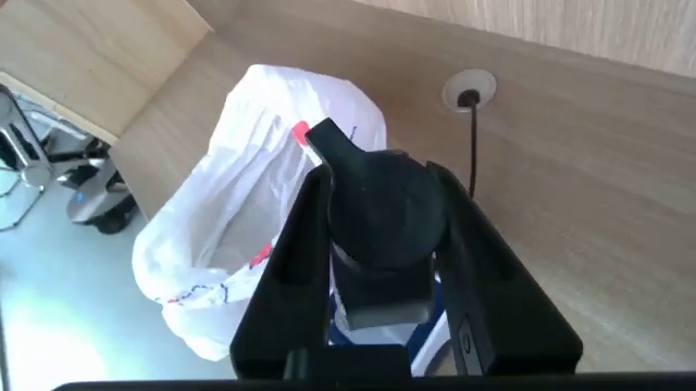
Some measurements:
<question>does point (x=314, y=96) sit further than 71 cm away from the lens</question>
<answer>nope</answer>
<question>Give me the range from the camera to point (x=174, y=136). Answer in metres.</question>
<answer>0.613 m</answer>
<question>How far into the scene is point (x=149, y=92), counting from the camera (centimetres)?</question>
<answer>70.9 cm</answer>
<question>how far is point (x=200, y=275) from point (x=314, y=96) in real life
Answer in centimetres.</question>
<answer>20.2 cm</answer>
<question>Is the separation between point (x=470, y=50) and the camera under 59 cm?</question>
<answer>yep</answer>
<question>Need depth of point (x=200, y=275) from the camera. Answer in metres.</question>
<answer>0.341 m</answer>
